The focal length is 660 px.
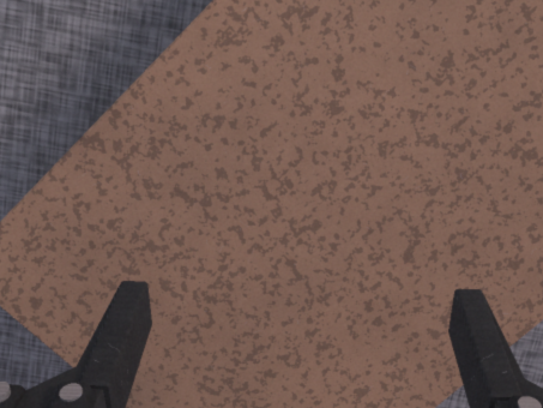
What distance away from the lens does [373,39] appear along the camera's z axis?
0.735 feet

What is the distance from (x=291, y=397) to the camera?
264 mm

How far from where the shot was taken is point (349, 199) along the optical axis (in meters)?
0.241

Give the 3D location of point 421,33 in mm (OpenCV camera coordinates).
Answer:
(51, -59, 223)

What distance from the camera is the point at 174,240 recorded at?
24.6 centimetres

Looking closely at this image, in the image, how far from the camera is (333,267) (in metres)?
0.248

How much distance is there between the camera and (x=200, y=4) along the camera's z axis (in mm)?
288

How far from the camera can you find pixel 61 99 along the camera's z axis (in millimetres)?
301

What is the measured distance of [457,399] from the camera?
34.4 centimetres

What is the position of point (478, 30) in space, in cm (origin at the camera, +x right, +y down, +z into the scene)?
(7.1, -5.9, 22.3)
